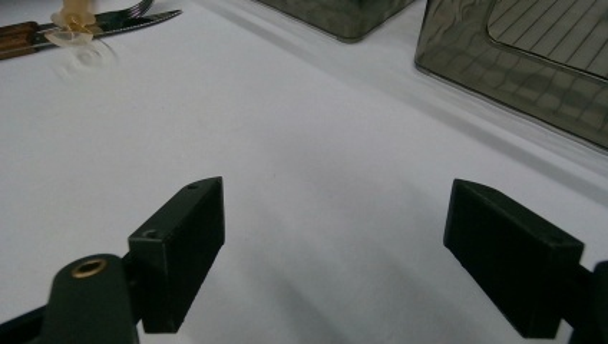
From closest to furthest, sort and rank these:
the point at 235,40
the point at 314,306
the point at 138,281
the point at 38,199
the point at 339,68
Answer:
the point at 138,281 → the point at 314,306 → the point at 38,199 → the point at 339,68 → the point at 235,40

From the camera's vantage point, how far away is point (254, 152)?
0.525 feet

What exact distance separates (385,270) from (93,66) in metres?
0.23

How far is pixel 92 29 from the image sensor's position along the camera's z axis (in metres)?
0.24

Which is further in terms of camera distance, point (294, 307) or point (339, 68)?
point (339, 68)

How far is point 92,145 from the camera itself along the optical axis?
172 millimetres

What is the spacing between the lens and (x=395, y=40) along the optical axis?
0.687 ft

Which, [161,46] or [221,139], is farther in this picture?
[161,46]

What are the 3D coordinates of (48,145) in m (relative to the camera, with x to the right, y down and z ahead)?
(-0.144, -0.015, 0.174)

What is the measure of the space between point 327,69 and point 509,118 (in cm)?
10.5

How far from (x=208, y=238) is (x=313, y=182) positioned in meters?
0.07

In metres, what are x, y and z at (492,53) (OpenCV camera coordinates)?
(0.095, -0.059, 0.155)

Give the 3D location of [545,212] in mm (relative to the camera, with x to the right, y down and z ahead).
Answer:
(101, 17, 129)

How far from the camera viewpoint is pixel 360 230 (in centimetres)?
13.1

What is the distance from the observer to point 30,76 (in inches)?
8.45

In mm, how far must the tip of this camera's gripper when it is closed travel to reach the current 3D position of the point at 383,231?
35

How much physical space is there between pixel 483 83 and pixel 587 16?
120 mm

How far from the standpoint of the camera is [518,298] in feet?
0.23

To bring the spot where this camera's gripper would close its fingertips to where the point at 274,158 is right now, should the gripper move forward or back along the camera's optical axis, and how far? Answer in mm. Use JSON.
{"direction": "forward", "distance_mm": 45}

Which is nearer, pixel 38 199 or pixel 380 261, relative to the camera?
pixel 380 261

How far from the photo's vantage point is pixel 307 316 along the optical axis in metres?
0.11

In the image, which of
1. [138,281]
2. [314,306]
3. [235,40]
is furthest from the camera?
[235,40]

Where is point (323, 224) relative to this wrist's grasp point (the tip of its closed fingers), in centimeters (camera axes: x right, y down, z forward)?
(0.0, 1.6, 2.1)

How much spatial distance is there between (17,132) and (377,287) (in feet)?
0.71

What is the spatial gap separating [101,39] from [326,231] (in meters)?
0.23

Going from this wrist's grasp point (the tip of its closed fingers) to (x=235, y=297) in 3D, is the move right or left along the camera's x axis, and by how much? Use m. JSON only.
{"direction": "left", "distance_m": 0.035}

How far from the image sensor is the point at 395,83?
7.23 inches
